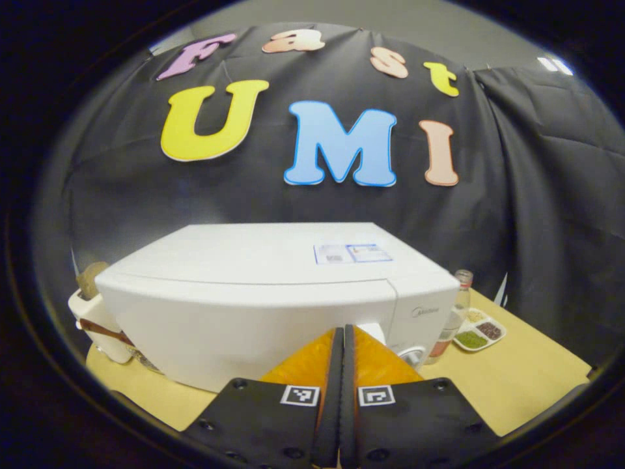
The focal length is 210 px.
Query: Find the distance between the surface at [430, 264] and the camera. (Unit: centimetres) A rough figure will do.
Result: 21
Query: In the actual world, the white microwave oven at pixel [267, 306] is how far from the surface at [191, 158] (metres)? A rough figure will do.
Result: 0.60
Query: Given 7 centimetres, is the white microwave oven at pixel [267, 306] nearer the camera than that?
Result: no
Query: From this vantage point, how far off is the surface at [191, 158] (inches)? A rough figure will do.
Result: 20
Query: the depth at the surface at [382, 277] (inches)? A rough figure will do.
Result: 8
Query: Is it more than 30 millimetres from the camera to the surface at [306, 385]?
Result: yes
